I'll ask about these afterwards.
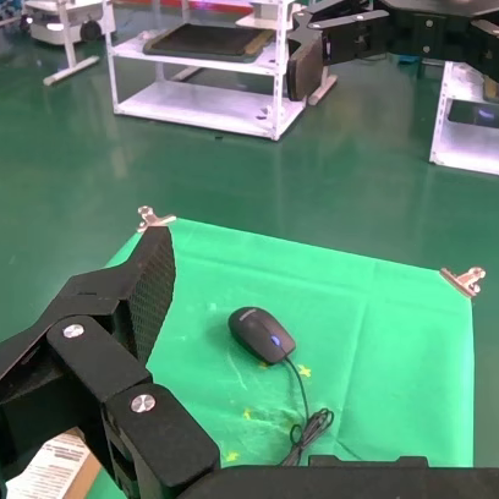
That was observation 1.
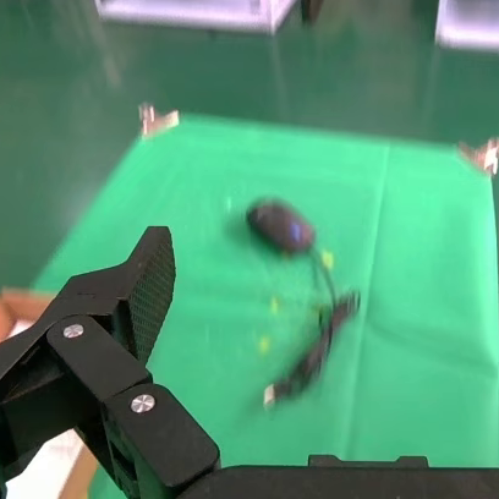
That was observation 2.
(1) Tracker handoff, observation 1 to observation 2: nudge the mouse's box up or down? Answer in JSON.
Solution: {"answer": "up"}
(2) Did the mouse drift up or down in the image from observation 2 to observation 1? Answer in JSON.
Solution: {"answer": "down"}
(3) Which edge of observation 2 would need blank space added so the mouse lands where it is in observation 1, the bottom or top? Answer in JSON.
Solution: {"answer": "top"}
